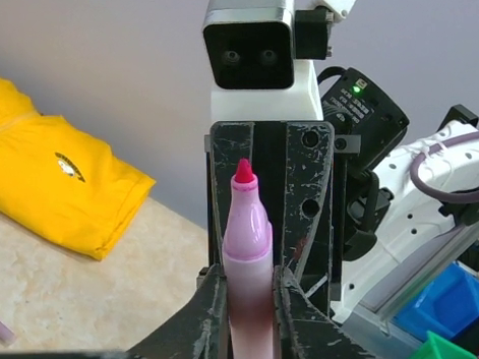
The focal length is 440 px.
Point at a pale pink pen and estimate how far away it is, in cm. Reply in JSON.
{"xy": [248, 258], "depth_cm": 12.4}
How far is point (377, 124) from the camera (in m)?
0.292
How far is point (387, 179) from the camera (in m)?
0.402
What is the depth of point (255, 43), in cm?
20.7
